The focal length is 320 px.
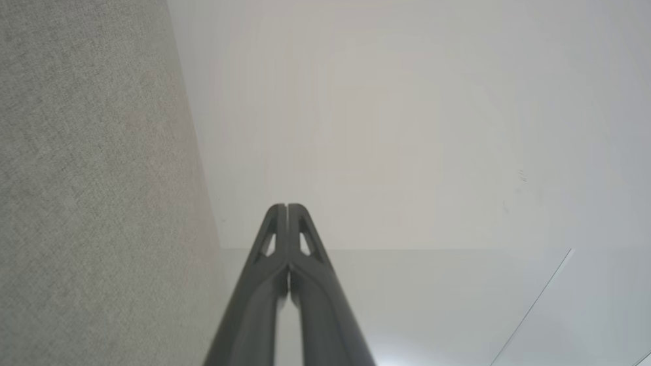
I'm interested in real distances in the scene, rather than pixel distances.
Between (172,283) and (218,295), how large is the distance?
0.204 meters

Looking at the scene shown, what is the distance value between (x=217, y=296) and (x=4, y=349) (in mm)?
378

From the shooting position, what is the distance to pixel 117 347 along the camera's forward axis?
21.7cm

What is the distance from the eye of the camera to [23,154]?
134 mm

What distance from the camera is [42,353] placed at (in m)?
0.152

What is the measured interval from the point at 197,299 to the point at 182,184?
15.3 centimetres

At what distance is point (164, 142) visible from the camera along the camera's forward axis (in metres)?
0.287

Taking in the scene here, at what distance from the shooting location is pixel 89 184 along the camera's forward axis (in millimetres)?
180

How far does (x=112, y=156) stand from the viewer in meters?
0.203

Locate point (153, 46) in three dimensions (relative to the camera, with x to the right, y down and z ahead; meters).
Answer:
(-0.156, -0.125, 0.267)

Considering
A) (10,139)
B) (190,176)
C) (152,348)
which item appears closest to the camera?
(10,139)

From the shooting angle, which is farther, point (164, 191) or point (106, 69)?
point (164, 191)

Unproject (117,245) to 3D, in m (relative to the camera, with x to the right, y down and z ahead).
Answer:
(-0.145, 0.044, 0.211)

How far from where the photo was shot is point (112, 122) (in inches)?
7.96

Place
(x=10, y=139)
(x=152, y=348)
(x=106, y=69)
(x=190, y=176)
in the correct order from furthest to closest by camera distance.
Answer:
(x=190, y=176) → (x=152, y=348) → (x=106, y=69) → (x=10, y=139)

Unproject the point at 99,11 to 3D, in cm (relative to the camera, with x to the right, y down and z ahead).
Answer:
(-15.0, -11.4, 18.7)

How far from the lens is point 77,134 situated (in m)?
0.169

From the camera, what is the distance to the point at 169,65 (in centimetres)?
31.2

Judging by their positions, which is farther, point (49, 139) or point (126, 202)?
point (126, 202)

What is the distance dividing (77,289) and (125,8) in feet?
0.663

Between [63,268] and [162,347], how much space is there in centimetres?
16.5

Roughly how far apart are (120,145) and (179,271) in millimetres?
162

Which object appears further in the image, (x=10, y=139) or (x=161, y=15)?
(x=161, y=15)
